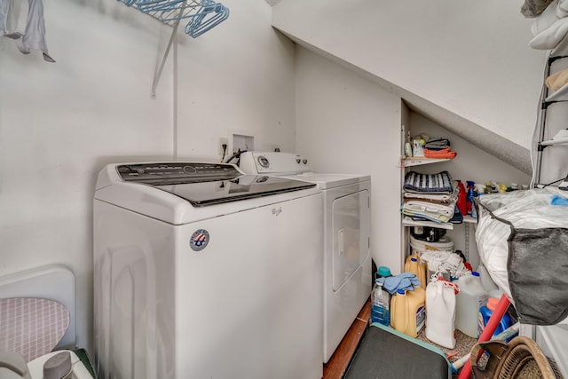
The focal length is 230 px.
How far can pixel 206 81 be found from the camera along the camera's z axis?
1624 millimetres

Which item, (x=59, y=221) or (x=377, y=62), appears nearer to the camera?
(x=59, y=221)

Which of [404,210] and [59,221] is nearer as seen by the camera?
[59,221]

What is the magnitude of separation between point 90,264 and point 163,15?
1.42 meters

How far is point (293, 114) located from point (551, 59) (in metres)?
2.01

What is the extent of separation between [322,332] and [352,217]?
2.58ft

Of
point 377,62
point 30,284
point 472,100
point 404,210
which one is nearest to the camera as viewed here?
point 30,284

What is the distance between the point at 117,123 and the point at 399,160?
7.30 ft

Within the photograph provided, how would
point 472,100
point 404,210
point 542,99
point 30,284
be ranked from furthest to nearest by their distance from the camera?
point 404,210 > point 472,100 > point 542,99 > point 30,284

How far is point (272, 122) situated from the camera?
2.34 meters

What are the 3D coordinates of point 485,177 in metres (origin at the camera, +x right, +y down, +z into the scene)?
(2.04, -0.13, 2.31)

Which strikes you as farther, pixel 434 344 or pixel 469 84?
pixel 434 344

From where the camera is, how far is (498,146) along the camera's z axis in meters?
1.57

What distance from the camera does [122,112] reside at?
119 centimetres

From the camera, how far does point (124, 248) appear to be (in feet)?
2.72

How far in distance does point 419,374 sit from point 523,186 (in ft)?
6.20

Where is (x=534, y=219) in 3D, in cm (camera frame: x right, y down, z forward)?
(71, 9, 65)

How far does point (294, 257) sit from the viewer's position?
3.53ft

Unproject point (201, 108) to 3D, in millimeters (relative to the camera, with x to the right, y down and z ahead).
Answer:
(-573, -564, 1593)

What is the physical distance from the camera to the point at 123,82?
1.20 meters

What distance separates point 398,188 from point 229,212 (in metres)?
1.98

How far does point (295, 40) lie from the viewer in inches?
88.0

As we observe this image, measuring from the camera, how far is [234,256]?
78cm
